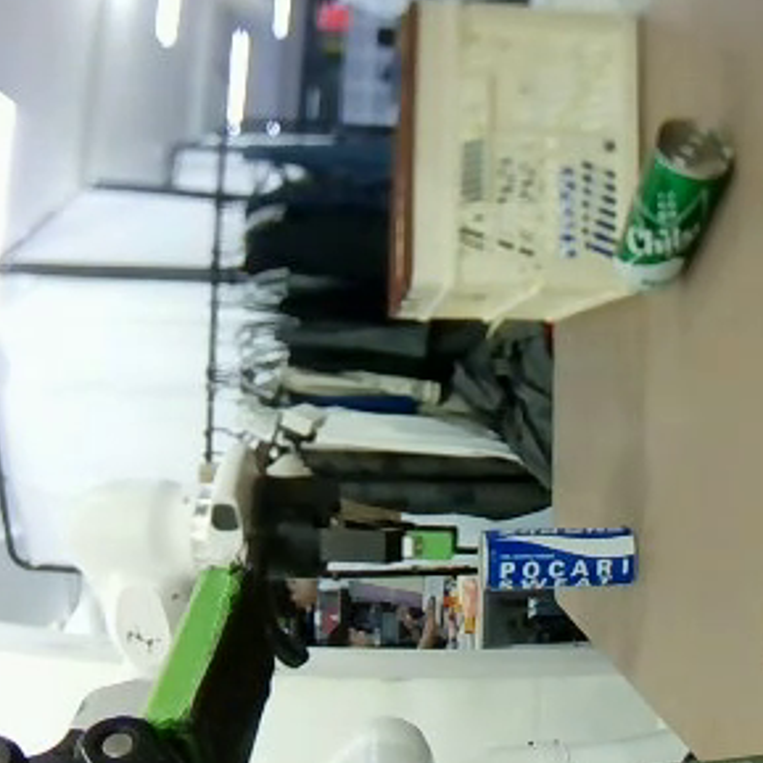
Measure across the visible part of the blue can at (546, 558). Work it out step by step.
Physical size: about 13.2 cm
Opposite edges: (481, 562), (634, 555)
Apparent size = sqrt((634 - 481)^2 + (562 - 555)^2) = 153 px
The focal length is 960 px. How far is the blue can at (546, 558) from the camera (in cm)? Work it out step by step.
Distance from the camera = focal length * physical size / apparent size = 960 * 13.2 / 153 = 82.8 cm
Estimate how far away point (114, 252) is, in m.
2.392
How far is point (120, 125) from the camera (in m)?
4.049
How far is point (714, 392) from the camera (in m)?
0.640
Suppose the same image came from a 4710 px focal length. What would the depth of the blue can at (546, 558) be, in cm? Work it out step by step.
Distance from the camera = focal length * physical size / apparent size = 4710 * 13.2 / 153 = 406.4 cm
